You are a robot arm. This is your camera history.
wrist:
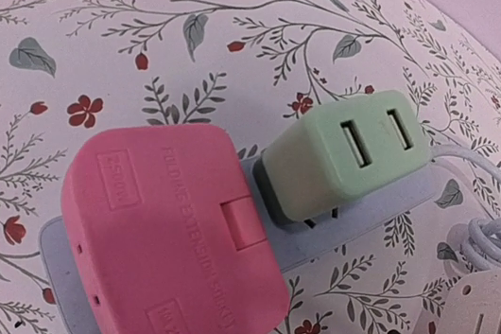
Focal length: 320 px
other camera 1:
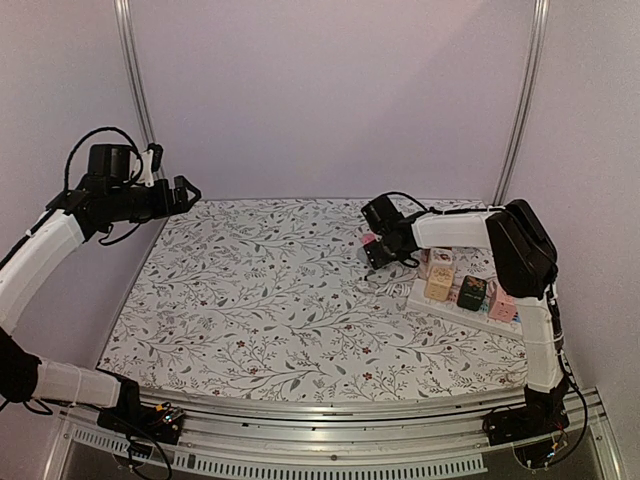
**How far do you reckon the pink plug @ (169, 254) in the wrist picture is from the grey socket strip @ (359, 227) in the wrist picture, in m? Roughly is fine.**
0.09 metres

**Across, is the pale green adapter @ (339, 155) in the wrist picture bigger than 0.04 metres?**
nope

